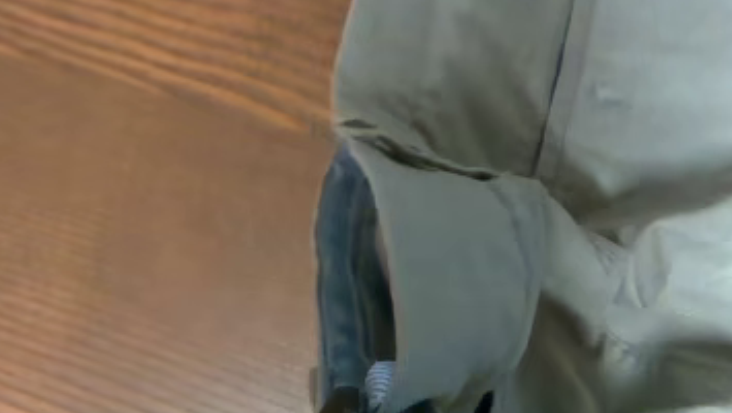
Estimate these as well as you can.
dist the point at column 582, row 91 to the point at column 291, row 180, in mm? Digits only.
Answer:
154
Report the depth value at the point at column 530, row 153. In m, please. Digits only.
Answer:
0.333
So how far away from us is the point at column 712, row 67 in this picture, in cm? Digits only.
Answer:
33.2
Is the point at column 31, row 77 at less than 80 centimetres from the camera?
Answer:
Yep.
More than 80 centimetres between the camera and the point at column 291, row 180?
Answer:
Nope.
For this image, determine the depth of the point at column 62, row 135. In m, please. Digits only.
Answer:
0.346
